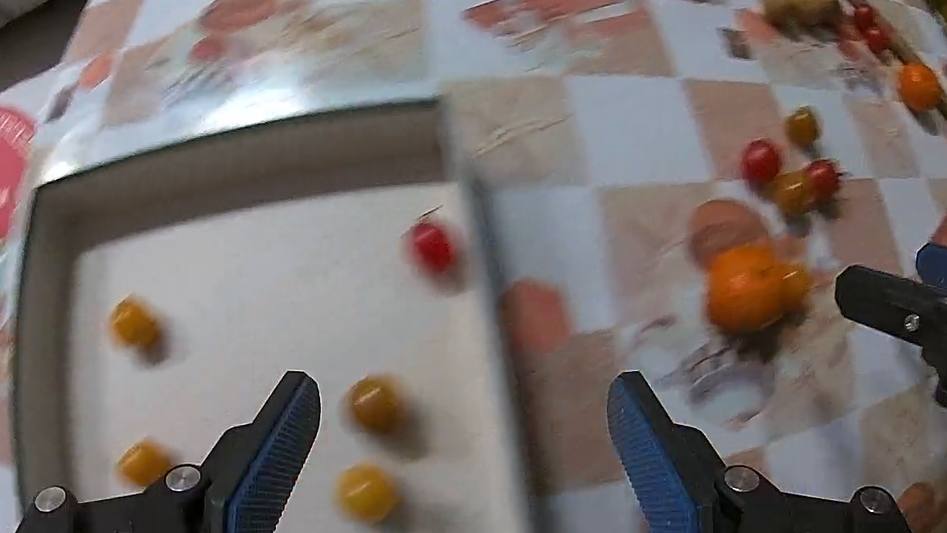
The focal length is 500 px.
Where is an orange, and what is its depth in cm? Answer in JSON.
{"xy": [746, 277], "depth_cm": 17.6}
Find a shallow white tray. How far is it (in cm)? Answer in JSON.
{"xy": [263, 241], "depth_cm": 20.3}
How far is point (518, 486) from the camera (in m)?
0.146
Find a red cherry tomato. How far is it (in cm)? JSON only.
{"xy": [433, 252], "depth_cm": 18.9}
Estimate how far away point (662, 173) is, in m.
0.221
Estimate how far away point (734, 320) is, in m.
0.182
